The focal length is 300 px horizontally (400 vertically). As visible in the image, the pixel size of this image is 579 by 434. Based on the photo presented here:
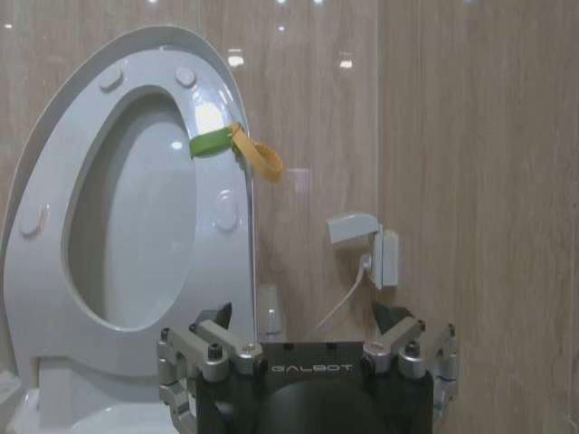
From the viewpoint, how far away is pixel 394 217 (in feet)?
2.205

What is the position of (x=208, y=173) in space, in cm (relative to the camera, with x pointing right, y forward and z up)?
(-12.9, 45.8, 5.4)

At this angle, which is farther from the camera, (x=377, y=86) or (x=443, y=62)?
(x=377, y=86)

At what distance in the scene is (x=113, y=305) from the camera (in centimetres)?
48.3

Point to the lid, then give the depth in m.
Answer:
[127,225], 0.507 m

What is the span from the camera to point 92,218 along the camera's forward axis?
1.620ft

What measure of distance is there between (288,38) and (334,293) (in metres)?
0.541

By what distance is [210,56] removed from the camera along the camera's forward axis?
1.769ft

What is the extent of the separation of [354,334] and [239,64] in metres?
0.633

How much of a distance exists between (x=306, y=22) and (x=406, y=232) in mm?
514

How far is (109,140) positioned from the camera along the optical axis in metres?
0.516

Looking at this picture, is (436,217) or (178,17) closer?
(436,217)

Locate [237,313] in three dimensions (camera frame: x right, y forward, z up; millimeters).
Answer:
(-76, 415, -100)

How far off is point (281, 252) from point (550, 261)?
0.600m

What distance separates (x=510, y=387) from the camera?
322 mm

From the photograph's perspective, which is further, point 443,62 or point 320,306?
point 320,306

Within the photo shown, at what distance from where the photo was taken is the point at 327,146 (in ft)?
2.658

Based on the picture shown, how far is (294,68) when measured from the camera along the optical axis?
0.811 metres
